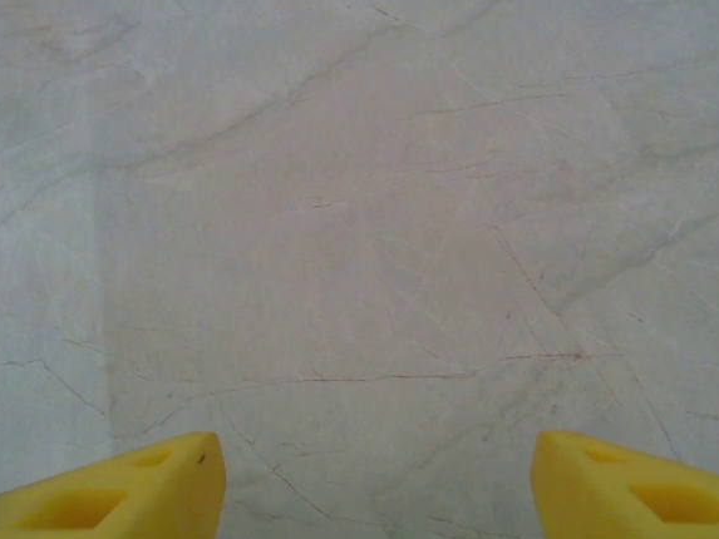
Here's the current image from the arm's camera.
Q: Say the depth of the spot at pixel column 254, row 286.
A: 9.0 in.
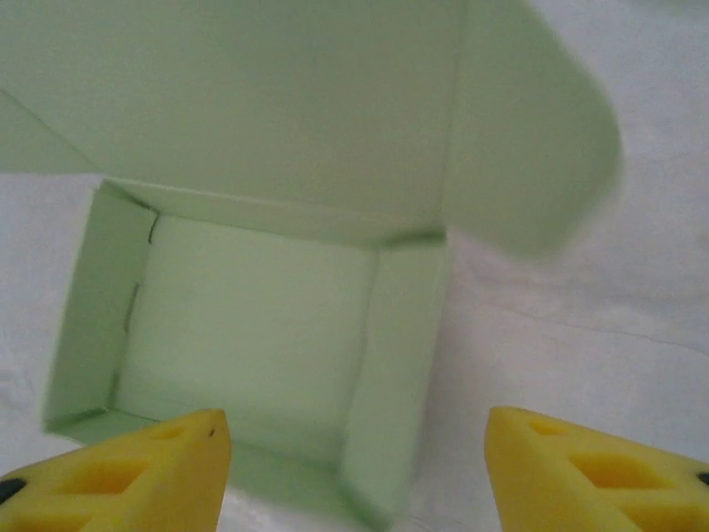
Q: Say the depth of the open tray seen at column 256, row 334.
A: 8.1 in.
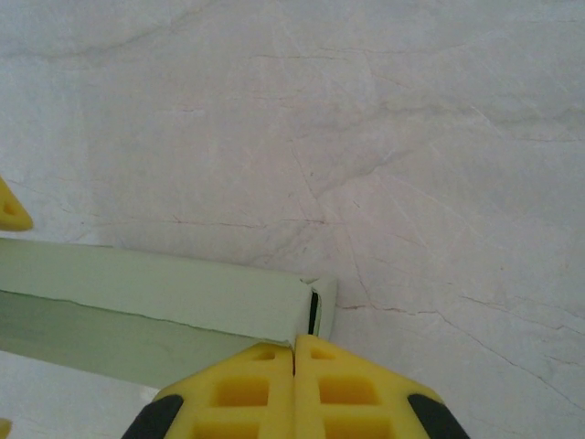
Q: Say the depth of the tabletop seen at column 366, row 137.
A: 8.9 in.
